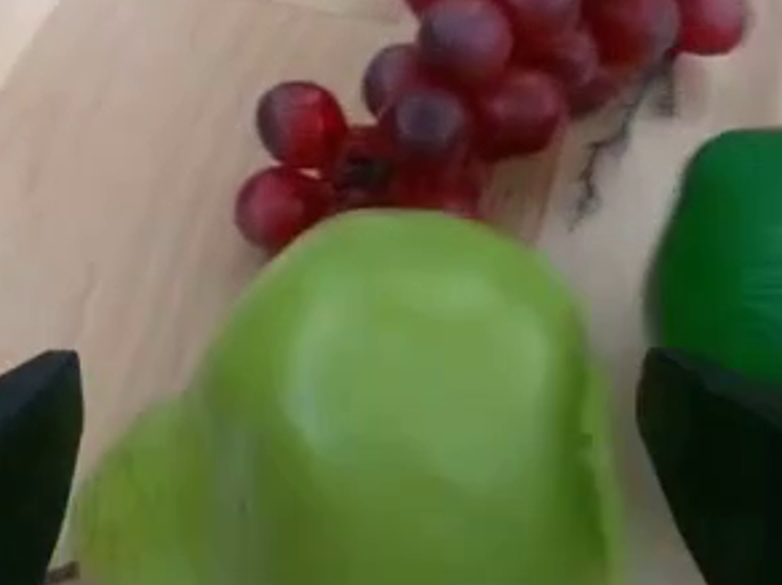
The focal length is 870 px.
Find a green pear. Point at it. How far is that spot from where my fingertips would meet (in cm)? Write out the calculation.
Where the fingertips would meet: pixel (359, 382), depth ≈ 10.9 cm
Green pear: pixel (353, 514), depth ≈ 10.2 cm
Forward = object depth − fingertip depth = 10.2 − 10.9 = -0.7 cm
Right of the fingertips ≈ -0.1 cm
Down from the fingertips ≈ 1.4 cm
Total distance = √(forward² + right² + down²) = √((-0.7)² + (-0.1)² + 1.4²) = 1.6 cm
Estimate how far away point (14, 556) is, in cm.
8.5
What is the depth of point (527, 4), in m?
0.17
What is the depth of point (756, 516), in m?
0.08
